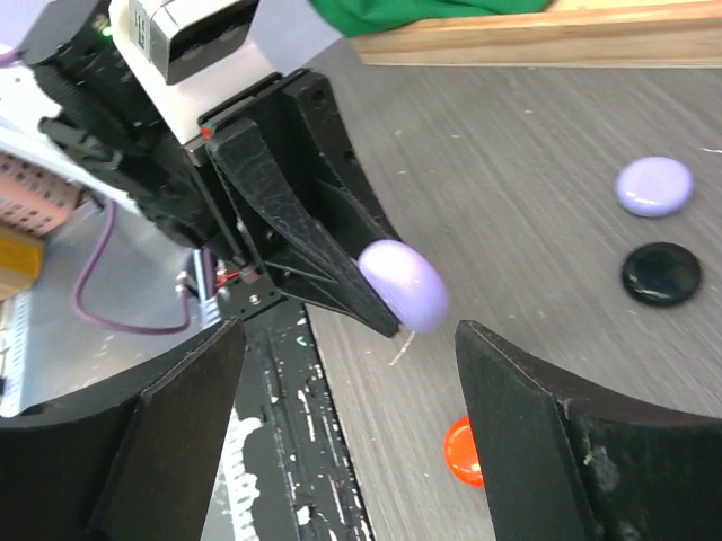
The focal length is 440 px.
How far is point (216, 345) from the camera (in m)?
0.12
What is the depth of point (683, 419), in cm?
6.2
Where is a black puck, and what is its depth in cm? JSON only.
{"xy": [660, 273], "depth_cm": 30.6}
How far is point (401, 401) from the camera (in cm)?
37.6
